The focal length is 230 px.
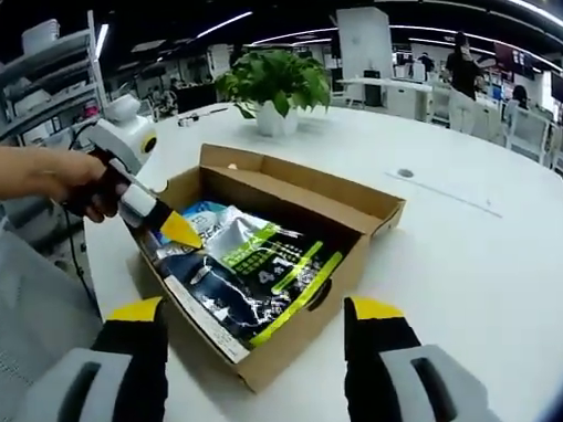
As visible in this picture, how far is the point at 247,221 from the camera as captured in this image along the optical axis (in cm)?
27.6

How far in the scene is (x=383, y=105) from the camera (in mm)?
4175

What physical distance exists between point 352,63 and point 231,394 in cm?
605.6

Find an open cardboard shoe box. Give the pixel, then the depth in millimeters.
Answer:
[325, 319], 196 millimeters

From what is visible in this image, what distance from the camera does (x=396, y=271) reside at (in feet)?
0.873

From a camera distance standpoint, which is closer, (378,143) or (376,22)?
(378,143)

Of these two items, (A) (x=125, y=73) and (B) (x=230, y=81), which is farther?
(A) (x=125, y=73)

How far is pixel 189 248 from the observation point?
0.236 m

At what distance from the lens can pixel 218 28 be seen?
14.703ft

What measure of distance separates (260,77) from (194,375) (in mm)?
656

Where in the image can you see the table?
(475,259)

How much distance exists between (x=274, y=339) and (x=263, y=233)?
13.2 cm

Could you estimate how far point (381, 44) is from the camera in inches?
160.80

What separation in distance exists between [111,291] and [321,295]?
294 mm

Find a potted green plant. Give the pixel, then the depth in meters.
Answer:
[275,82], 0.596 meters

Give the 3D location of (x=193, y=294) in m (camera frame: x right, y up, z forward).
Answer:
(-0.076, -0.075, 0.186)

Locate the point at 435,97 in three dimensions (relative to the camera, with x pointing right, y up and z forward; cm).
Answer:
(197.0, 135.0, 218.7)

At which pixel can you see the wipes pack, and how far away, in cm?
(198,212), 34.9 cm

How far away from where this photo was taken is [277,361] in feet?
0.497

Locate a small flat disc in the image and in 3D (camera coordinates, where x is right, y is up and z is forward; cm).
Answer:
(405, 172), at (28.3, 8.2, 47.2)

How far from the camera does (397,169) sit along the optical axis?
19.28 inches

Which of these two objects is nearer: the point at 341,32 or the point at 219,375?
the point at 219,375

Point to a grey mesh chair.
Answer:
(21, 314)
